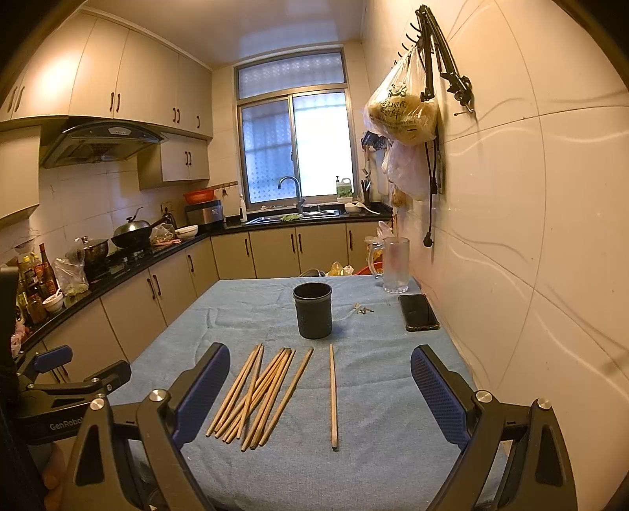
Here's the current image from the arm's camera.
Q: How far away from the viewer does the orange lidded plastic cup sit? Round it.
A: I can't see the orange lidded plastic cup here.
Q: Find how much deeper point [276, 263] is than the black phone located at [419, 313] in this image. Round it.
A: 130 centimeters.
Q: Between point [382, 213] and point [451, 316], which is nearer the lens?
A: Point [451, 316].
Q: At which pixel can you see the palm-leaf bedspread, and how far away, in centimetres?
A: I can't find the palm-leaf bedspread in this picture.
Q: Do you have the blue tablecloth in sight?
A: Yes.
Q: Give a pixel on an empty dark cylindrical holder, and its distance along the optical axis in centimetres.
A: [313, 311], 48 centimeters
